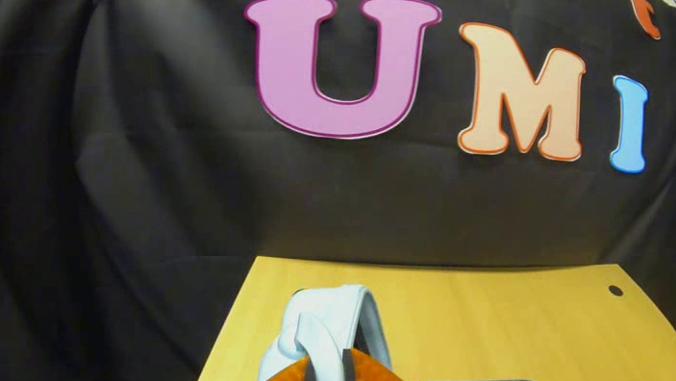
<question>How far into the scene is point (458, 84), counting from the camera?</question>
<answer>493 mm.</answer>
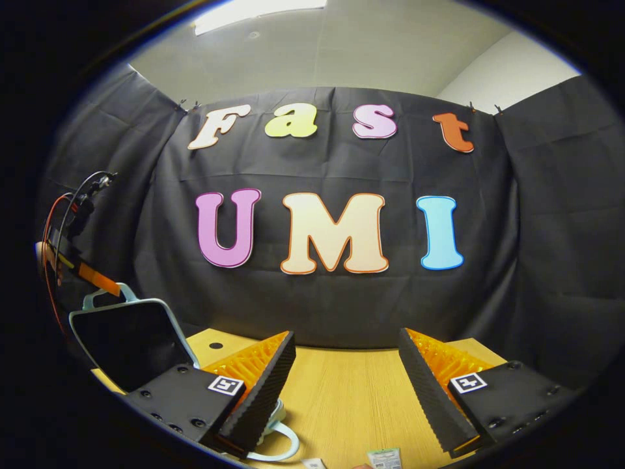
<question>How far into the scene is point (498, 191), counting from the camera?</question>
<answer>632 mm.</answer>
